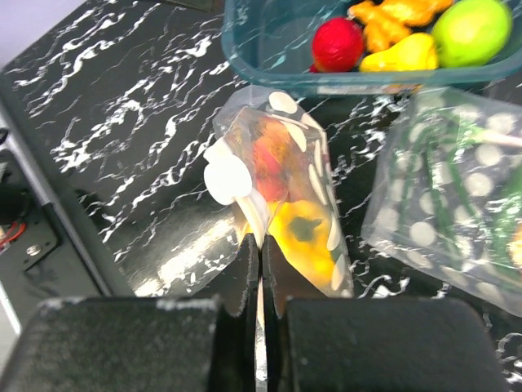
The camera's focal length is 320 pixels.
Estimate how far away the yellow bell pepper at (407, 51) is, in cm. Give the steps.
Actual size ≈ 7.7 cm
Edges: (369, 54), (435, 50)
Size in the image = √((435 − 369)² + (54 − 50)²) = 66 px
Depth = focal length × actual size ÷ size in the image = 320 × 7.7 ÷ 66 = 37.3 cm
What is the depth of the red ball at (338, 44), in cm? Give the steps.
Actual size ≈ 6.5 cm
Edges: (311, 44), (363, 44)
Size in the image = 363 − 311 = 52 px
Depth = focal length × actual size ÷ size in the image = 320 × 6.5 ÷ 52 = 40.0 cm
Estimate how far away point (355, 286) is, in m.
0.386
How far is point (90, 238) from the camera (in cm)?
46.2
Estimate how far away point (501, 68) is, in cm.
32.9
